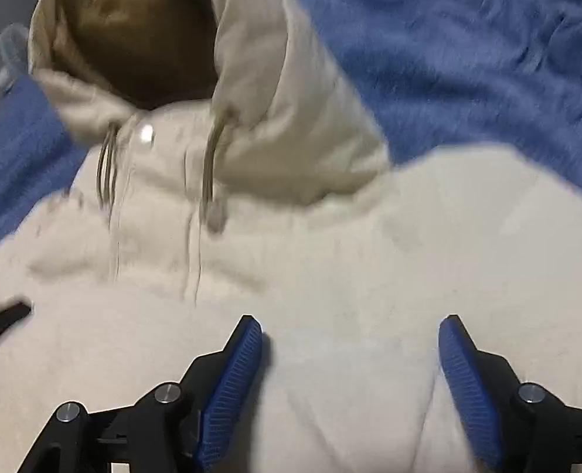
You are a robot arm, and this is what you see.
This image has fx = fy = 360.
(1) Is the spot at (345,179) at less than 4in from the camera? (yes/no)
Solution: No.
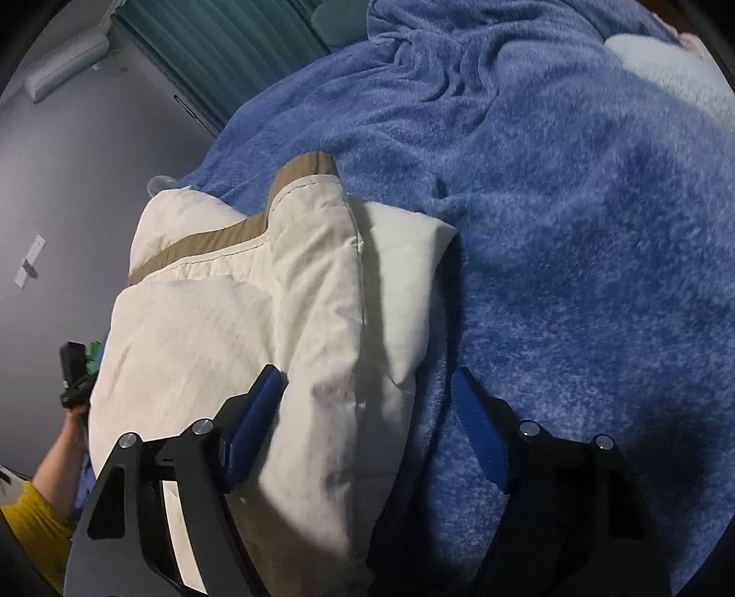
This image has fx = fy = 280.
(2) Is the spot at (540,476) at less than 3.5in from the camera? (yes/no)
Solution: Yes.
